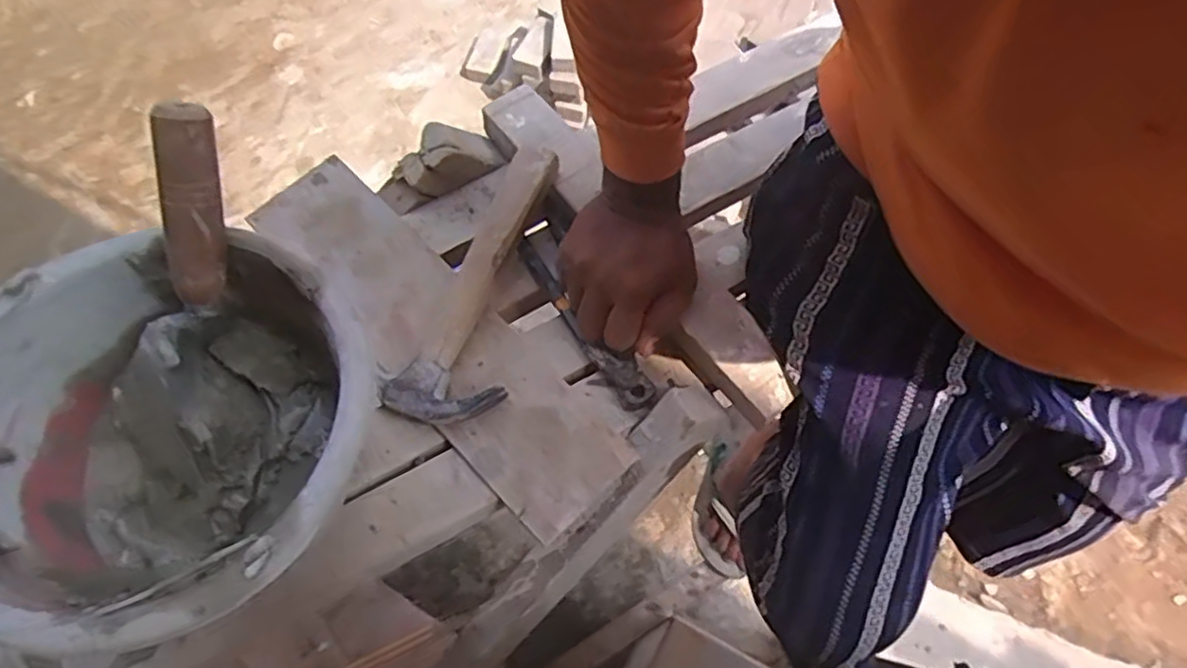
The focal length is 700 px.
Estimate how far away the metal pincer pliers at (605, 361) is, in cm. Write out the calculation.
Edge pixels: (523, 237), (647, 408)
True size across the view ≈ 18.0 cm
Size in the image = √((647 - 523)² + (408 - 237)²) = 211 px
Depth = focal length · true size / size in the image = 700 · 18.0 / 211 = 59.7 cm
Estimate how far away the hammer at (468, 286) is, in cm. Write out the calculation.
Edge pixels: (556, 156), (400, 414)
True size across the view ≈ 25.1 cm
Size in the image = √((556 - 400)² + (414 - 156)²) = 301 px
Depth = focal length · true size / size in the image = 700 · 25.1 / 301 = 58.4 cm
